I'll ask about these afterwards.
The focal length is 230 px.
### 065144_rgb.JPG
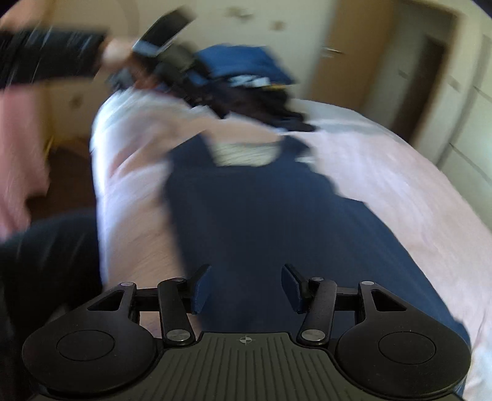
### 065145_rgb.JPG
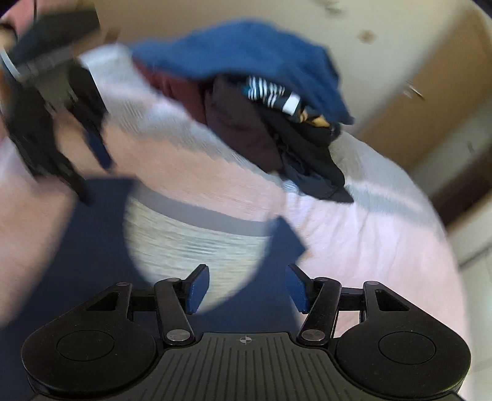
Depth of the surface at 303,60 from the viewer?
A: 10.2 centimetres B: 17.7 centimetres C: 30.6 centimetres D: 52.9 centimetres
C
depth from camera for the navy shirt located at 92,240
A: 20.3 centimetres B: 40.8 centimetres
A
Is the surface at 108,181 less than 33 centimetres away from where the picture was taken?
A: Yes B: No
A
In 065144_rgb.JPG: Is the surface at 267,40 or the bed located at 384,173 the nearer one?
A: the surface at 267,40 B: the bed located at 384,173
B
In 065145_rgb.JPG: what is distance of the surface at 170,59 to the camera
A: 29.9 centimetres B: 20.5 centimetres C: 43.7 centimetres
A
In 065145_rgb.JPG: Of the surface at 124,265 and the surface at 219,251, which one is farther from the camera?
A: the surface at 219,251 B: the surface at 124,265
A
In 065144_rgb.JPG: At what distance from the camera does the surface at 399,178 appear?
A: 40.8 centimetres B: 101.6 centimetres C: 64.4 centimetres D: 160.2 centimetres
C
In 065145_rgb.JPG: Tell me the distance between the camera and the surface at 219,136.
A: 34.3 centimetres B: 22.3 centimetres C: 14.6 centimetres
A
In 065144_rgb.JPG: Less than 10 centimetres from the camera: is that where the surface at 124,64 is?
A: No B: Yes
A
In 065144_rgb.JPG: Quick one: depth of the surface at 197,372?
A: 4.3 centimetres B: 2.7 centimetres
A
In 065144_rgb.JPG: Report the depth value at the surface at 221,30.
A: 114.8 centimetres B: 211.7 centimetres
A
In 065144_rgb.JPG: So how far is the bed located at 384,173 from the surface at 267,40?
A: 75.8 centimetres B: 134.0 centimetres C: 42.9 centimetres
B
